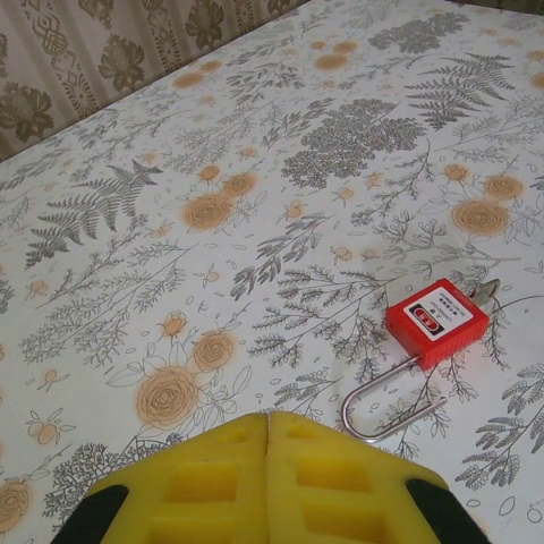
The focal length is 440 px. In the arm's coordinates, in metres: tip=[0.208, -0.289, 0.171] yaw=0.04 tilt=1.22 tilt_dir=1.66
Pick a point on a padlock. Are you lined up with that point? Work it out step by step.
Padlock: at (436, 322)
Where the gripper would land if lowered straight down: below the image
Error right in the image ≈ 0.085 m
Error up in the image ≈ 0.116 m
Image right, in the arm's axes = (cos(yaw), sin(yaw)) = (cos(0.04), sin(0.04)) = (0.999, 0.040)
Image up, in the arm's axes = (-sin(yaw), cos(yaw)) = (-0.040, 0.999)
Move = error right × image right + error up × image up = 0.085 × (0.999, 0.040) + 0.116 × (-0.040, 0.999) = (0.080, 0.119) m
Target = tip + move = (0.208, -0.289) + (0.080, 0.119) = (0.288, -0.170) m
Length of the move = √(0.080² + 0.119²) = 0.143 m
Lined up (within 0.02 m)? 0.143 ≥ 0.02, so no
